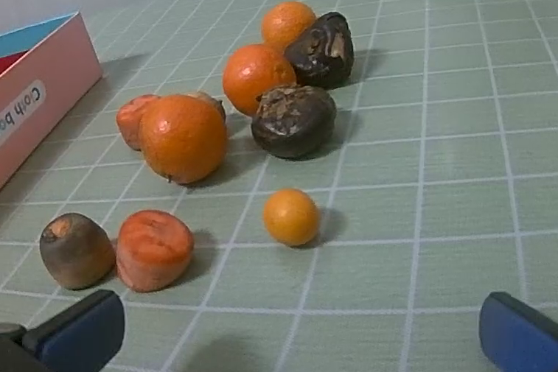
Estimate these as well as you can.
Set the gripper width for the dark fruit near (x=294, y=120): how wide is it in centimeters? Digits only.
3.8
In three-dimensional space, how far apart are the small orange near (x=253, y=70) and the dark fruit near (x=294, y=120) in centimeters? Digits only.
4.5
